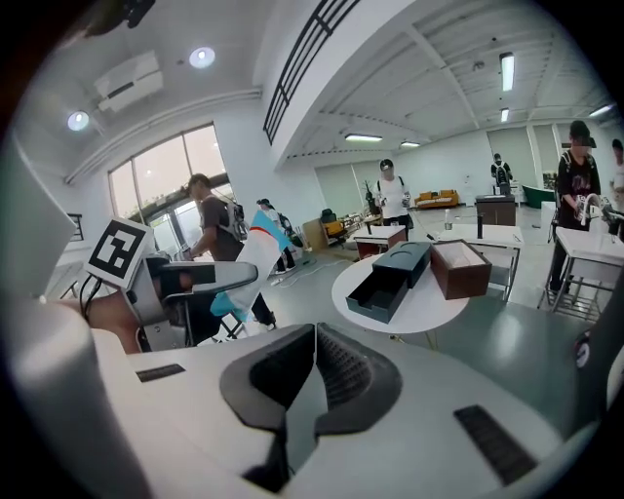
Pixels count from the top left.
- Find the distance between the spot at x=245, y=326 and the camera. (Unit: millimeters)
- I'd say 1706 mm.
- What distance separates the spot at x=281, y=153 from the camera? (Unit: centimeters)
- Estimated at 296.1 cm.
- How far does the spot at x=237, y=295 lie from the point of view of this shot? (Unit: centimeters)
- Looks like 15.9 cm.
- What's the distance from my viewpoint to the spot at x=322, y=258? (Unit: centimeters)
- Looks like 317.0 cm.
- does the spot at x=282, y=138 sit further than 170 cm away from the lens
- yes
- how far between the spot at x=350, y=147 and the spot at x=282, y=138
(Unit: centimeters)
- I get 294.7 cm.
